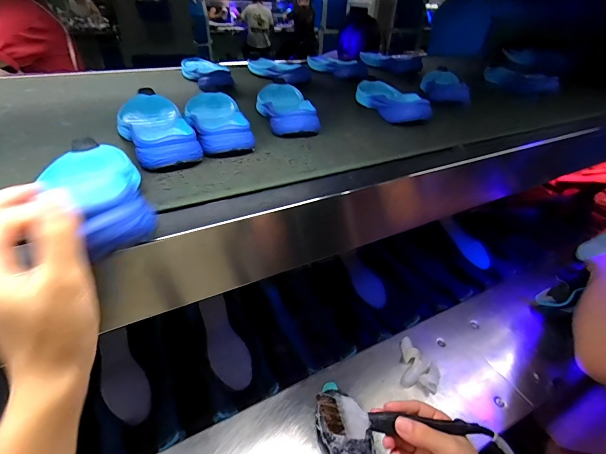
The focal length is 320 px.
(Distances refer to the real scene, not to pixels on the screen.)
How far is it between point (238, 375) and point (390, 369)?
31.0cm

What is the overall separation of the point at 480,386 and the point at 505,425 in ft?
0.232

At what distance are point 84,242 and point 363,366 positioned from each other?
59.0cm

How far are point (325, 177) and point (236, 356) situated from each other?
46.2 centimetres

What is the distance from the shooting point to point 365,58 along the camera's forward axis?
110.3 cm

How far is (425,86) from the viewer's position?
0.791m

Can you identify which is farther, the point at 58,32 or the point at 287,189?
the point at 58,32

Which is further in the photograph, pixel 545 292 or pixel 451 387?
pixel 545 292

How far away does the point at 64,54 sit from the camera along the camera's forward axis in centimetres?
109.0

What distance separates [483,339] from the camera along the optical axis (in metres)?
0.722

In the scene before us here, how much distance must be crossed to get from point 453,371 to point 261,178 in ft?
1.860

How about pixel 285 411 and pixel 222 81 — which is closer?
pixel 285 411

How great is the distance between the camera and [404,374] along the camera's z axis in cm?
64.0

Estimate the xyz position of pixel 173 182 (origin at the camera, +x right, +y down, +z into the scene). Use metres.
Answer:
(-0.156, -0.054, 0.388)

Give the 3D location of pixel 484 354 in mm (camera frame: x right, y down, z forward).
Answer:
(391, 275, 693)

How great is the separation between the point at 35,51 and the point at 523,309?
5.186 ft

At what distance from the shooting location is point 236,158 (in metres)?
0.451

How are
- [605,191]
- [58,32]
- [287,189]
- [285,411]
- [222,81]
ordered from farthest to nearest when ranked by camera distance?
[605,191]
[58,32]
[222,81]
[285,411]
[287,189]

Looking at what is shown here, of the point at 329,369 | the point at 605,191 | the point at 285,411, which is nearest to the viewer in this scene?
the point at 285,411

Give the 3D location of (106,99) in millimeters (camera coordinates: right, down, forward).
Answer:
(-401, -262, 655)

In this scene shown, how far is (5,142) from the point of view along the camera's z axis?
1.532 ft

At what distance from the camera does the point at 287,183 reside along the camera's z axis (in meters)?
0.395

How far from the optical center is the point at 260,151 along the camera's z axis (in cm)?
47.6
